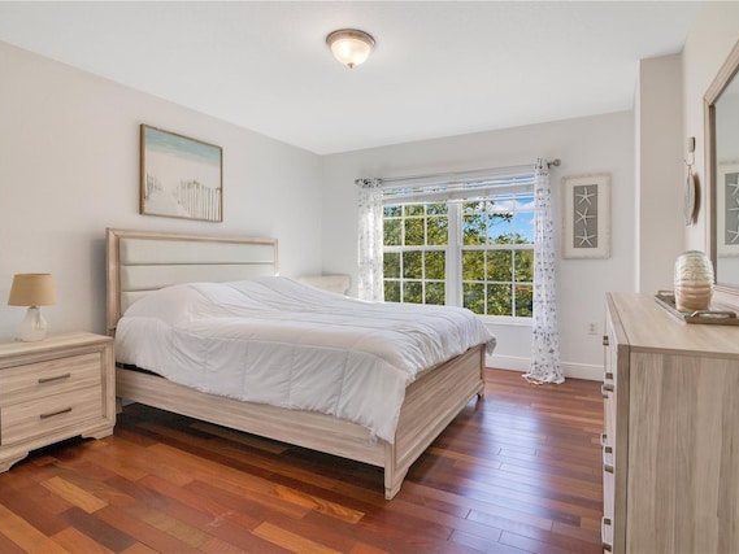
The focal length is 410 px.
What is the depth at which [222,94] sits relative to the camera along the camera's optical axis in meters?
3.29

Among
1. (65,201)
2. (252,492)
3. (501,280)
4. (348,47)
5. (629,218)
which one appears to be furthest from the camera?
(501,280)

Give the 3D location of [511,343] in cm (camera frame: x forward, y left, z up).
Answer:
(417, -148, -69)

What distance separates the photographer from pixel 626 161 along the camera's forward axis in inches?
140

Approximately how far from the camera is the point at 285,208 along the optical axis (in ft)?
15.4

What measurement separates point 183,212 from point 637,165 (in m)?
3.70

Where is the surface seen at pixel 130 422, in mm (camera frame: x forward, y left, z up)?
(2954, 1695, -1035)

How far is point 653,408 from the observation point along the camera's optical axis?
0.87 m

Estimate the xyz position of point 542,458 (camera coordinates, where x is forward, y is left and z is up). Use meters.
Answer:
(2.29, -0.99, -1.04)

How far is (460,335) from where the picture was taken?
8.86 ft

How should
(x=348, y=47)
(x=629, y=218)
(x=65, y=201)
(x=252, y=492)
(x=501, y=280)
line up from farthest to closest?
(x=501, y=280) > (x=629, y=218) > (x=65, y=201) > (x=348, y=47) > (x=252, y=492)

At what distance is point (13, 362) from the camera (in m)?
2.27

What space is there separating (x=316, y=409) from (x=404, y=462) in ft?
1.69

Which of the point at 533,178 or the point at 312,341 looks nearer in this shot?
the point at 312,341

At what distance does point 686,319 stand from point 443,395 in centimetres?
158

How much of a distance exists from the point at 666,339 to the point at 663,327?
0.18 meters

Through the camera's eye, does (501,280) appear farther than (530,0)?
Yes

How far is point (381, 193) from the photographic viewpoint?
4767mm

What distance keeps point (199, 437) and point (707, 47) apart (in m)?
3.62

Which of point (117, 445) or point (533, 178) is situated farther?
point (533, 178)

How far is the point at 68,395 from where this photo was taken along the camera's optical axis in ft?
8.19

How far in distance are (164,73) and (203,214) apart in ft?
3.89

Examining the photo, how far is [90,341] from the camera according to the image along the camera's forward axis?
260 cm
